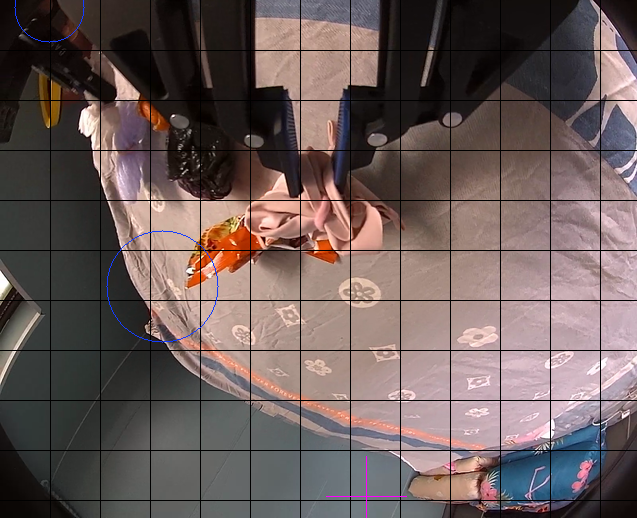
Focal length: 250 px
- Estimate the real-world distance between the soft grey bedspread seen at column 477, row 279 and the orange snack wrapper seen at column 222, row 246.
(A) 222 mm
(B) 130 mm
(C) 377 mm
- (A) 222 mm
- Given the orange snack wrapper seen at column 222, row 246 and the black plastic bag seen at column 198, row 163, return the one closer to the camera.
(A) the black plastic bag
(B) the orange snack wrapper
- (A) the black plastic bag
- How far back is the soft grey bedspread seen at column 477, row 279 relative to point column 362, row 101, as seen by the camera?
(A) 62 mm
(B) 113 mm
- (B) 113 mm
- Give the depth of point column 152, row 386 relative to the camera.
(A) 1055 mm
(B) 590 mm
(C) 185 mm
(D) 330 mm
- (A) 1055 mm
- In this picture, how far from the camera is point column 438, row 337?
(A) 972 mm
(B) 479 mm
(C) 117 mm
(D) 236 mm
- (D) 236 mm
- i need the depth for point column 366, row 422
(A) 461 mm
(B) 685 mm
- (A) 461 mm
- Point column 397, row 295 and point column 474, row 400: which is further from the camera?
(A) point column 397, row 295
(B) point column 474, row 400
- (B) point column 474, row 400
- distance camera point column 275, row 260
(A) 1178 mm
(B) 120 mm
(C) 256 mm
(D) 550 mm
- (C) 256 mm
